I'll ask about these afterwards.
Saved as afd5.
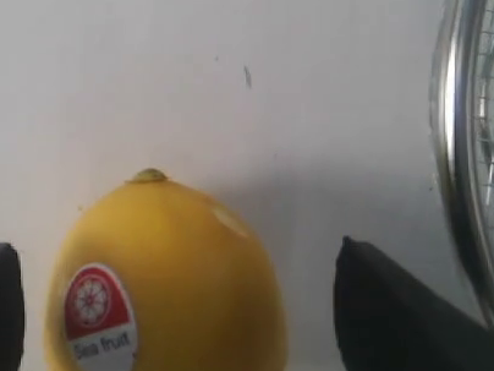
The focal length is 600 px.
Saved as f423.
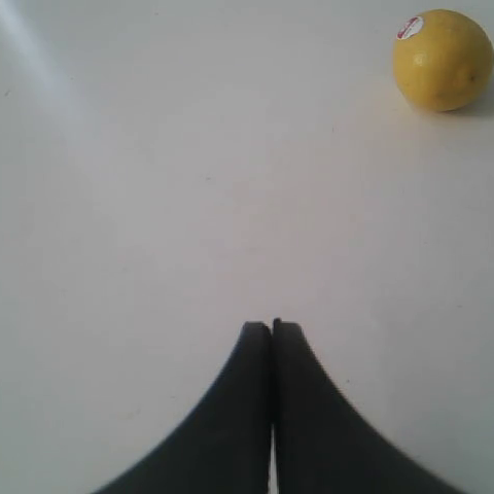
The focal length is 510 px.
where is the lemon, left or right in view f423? Right.
